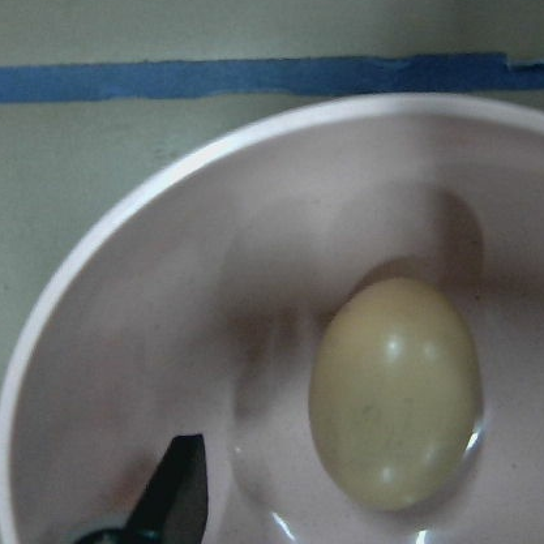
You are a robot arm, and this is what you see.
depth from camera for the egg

14.3 centimetres

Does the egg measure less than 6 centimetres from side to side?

yes

